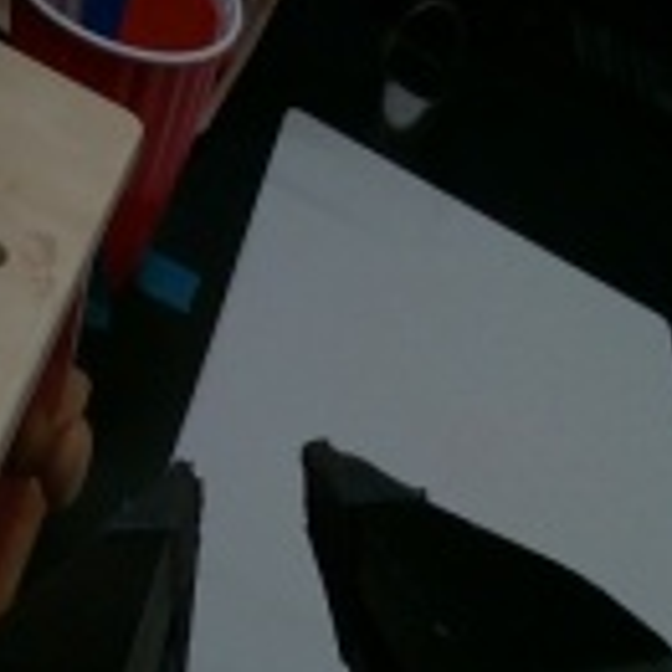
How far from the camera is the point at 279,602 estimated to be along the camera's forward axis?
0.31 m

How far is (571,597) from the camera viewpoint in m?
0.09

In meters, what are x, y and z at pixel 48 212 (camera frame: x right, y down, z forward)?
(-0.085, -0.027, 0.227)

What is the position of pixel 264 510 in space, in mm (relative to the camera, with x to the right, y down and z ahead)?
(-31, 55, 337)

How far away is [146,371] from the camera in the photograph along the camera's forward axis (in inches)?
14.03

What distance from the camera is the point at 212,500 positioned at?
0.33 m

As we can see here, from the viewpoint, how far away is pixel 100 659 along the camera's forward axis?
8.1cm

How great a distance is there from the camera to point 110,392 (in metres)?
0.34

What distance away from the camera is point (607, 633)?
0.272 ft

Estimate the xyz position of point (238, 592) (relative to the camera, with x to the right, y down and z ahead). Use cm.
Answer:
(-3.8, 7.5, 30.9)

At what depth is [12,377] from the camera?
19.0cm

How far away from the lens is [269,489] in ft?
1.13
